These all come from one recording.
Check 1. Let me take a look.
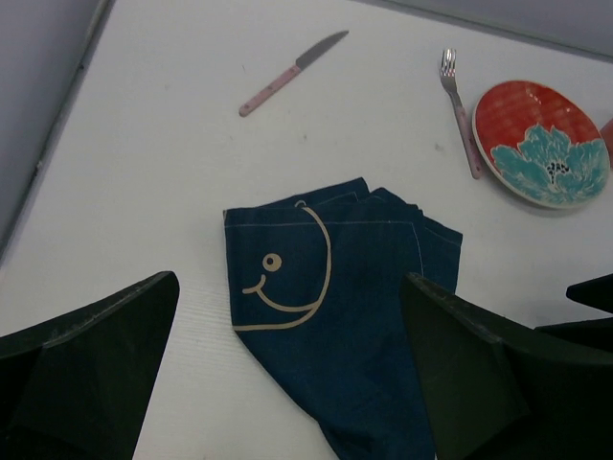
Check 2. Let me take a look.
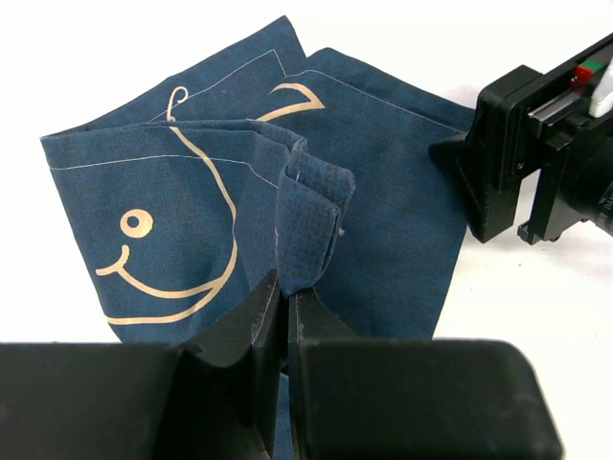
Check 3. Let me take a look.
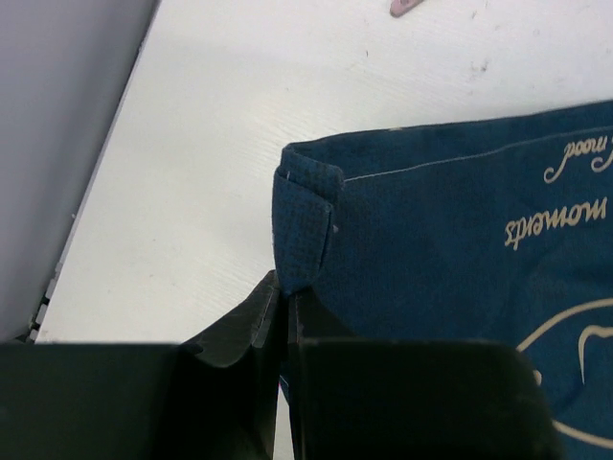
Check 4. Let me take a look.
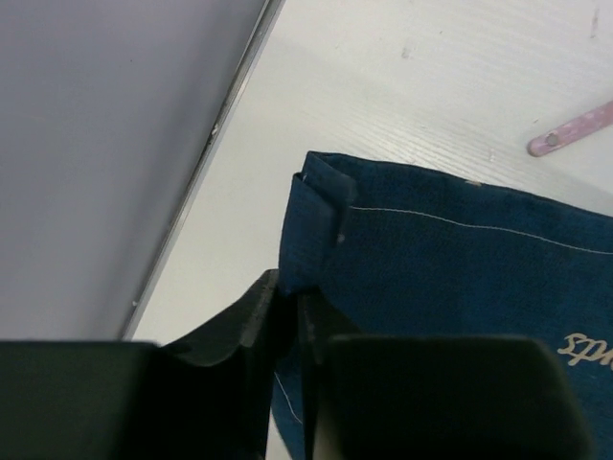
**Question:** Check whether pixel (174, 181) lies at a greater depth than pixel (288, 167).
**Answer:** yep

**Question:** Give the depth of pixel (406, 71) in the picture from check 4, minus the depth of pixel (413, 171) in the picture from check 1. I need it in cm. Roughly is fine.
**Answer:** -25

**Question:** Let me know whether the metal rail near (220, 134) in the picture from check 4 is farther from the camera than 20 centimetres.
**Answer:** yep

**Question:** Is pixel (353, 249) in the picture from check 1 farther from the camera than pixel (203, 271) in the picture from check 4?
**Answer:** yep

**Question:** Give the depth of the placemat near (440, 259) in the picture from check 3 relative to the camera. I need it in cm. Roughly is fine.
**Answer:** 26

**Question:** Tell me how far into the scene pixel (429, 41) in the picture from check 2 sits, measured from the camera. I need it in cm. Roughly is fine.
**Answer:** 26

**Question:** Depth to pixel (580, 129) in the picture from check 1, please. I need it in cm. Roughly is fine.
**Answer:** 56

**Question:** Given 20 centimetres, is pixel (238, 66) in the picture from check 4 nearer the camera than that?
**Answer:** nope

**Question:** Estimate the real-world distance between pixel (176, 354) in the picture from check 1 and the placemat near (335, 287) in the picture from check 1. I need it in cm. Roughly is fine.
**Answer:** 18

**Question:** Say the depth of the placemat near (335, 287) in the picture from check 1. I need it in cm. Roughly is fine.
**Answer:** 42

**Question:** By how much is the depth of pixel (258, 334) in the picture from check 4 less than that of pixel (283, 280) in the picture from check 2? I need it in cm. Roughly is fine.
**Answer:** 3

